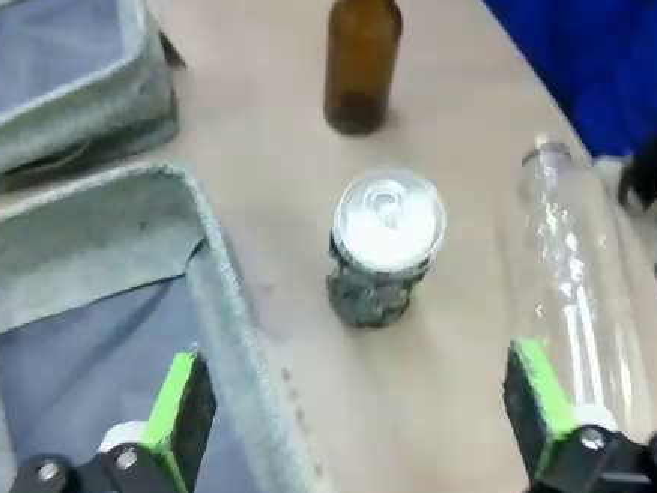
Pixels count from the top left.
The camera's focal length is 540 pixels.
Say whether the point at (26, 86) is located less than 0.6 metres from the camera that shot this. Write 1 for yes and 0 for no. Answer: 1
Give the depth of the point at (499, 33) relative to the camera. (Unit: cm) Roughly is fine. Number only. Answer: 51
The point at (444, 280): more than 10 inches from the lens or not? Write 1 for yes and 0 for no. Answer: 1
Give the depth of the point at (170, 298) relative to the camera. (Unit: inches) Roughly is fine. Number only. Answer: 14
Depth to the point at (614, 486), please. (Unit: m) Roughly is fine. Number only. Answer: 0.09
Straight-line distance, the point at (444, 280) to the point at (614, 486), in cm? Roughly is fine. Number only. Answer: 31
